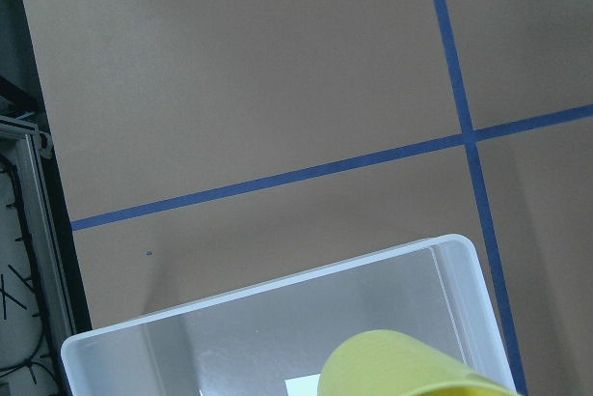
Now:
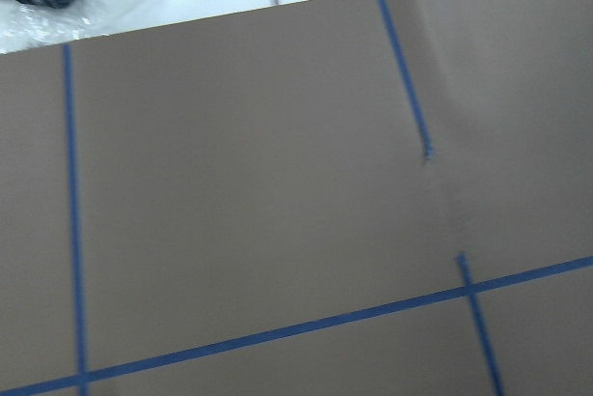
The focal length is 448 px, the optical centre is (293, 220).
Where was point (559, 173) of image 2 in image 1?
out of view
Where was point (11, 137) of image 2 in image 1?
out of view
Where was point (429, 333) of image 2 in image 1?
out of view
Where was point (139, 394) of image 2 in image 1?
[531, 153]
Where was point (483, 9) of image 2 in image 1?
out of view
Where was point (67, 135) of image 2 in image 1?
out of view
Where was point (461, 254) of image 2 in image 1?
out of view
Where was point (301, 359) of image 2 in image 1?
out of view
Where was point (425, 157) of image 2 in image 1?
out of view
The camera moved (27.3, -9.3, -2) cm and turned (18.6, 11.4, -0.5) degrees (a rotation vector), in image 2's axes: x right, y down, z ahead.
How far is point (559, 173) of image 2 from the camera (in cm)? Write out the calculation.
In image 1: out of view, so can't triangulate
Depth ~ 51.2 cm
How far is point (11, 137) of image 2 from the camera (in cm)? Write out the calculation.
In image 1: out of view, so can't triangulate
Depth ~ 50.8 cm
